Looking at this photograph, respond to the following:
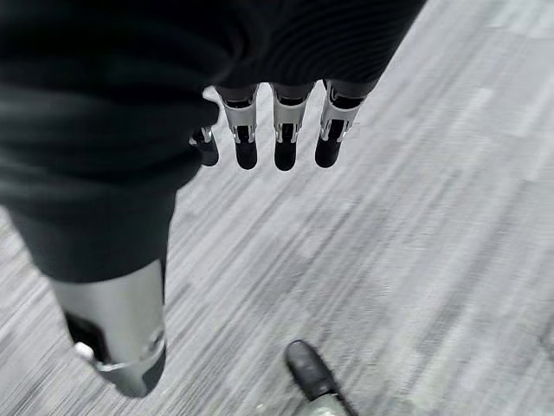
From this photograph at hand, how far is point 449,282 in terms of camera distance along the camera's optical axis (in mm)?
583

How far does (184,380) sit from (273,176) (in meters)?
0.53

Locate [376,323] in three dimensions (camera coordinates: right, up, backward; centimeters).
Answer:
(24.1, -21.9, -57.7)

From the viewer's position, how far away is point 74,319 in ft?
0.21

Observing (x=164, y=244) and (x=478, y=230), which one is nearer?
(x=164, y=244)

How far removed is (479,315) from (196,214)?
2.256 ft

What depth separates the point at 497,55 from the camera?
75.1 cm

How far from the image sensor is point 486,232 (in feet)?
1.98

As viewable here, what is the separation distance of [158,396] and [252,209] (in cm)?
47.7

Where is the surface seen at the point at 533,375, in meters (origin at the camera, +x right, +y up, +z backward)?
(0.502, -0.289, -0.493)

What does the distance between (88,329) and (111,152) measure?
0.147ft

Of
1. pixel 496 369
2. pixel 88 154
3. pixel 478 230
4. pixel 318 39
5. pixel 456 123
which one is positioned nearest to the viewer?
pixel 88 154

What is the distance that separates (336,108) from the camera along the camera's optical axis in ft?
0.43

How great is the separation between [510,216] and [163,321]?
0.78 metres

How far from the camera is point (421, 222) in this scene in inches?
24.62

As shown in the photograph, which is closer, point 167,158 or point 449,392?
point 167,158

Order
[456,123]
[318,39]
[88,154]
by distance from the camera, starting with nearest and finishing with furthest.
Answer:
1. [88,154]
2. [318,39]
3. [456,123]

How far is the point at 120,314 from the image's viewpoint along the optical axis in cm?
6.9

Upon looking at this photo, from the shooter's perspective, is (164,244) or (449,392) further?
(449,392)

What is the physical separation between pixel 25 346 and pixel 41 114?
3.205 ft

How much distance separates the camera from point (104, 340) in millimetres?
69

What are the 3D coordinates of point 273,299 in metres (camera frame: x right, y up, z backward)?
(0.025, -0.180, -0.617)

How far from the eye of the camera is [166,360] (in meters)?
0.63
